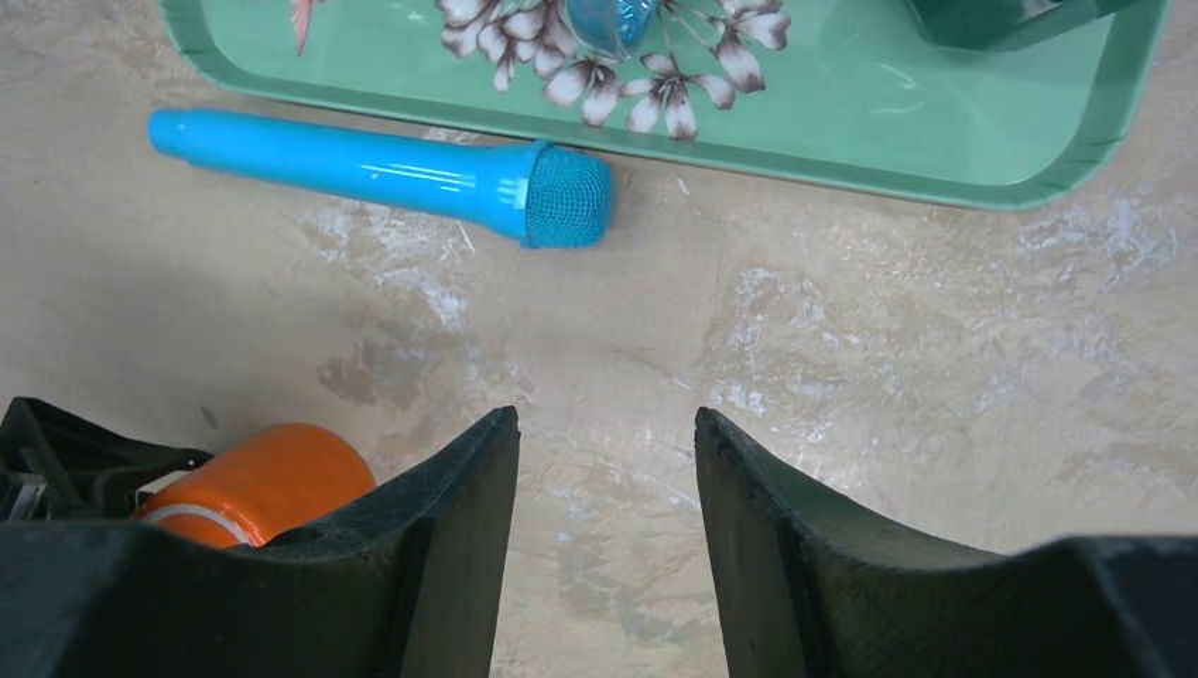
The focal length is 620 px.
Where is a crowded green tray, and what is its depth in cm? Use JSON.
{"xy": [800, 91], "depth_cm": 28.0}
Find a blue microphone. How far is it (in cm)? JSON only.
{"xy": [530, 189], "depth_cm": 26.2}
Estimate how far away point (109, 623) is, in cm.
3.3
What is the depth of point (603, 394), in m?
0.326
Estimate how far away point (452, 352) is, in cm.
33.3
